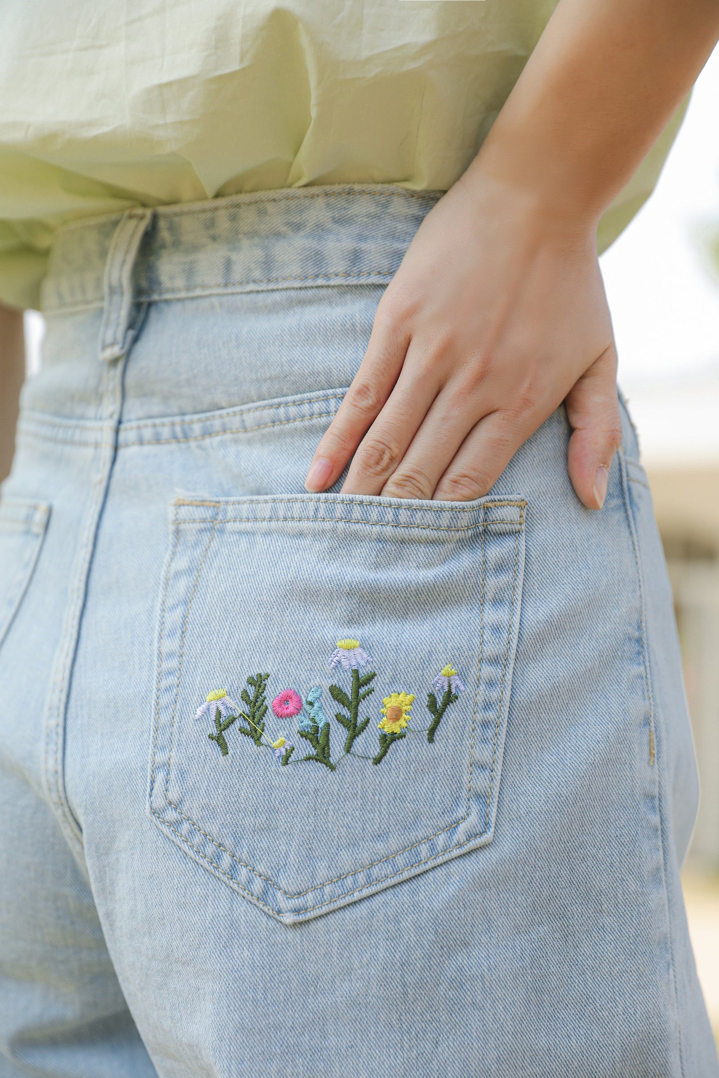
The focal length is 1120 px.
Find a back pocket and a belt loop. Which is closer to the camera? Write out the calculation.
Back pocket: pixel (333, 689), depth: about 39.4 cm
Belt loop: pixel (121, 284), depth: about 46.9 cm
Depths: 39.4 < 46.9
Answer: back pocket
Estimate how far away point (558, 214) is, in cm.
41.1
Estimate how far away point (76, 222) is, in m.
0.498
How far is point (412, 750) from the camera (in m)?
0.390
